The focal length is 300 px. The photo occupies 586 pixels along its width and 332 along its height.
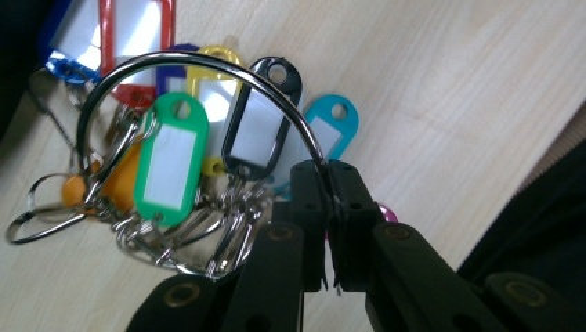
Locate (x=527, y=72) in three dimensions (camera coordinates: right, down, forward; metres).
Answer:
(0.105, -0.042, 0.134)

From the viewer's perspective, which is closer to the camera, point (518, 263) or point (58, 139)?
point (58, 139)

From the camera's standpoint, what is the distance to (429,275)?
2.25 inches

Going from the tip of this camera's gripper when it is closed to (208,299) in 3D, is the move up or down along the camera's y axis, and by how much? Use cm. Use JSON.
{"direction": "down", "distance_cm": 1.6}

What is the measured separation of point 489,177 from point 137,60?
15.6 centimetres

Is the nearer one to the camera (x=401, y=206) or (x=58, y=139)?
(x=58, y=139)

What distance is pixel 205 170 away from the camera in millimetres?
118

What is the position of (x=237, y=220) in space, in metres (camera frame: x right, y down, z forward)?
(-0.020, 0.019, 0.105)

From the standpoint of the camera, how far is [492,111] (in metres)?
0.14

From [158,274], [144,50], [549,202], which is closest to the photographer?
[144,50]

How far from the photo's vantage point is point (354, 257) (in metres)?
0.08

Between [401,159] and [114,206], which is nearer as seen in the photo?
[114,206]

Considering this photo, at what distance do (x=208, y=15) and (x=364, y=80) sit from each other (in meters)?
0.06

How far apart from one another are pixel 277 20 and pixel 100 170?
85 millimetres

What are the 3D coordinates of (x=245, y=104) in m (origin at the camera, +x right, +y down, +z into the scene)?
(-0.018, -0.023, 0.113)

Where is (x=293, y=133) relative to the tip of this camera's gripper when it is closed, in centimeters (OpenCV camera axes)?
(-0.9, -2.0, 0.0)

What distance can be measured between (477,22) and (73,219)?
0.597ft

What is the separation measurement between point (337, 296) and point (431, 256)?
0.317 feet

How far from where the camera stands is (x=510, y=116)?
0.453 ft

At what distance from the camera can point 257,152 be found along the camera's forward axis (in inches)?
4.61

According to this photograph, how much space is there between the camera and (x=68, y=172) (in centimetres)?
11.2

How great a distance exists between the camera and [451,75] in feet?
0.42

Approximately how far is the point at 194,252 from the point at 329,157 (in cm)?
6.5

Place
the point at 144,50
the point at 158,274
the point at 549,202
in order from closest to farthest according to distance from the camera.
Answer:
the point at 144,50, the point at 158,274, the point at 549,202

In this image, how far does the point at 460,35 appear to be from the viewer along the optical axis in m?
0.12

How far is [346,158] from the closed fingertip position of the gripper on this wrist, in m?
0.02

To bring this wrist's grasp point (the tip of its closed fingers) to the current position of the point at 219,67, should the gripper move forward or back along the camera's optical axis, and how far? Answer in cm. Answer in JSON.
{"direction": "back", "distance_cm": 3.2}
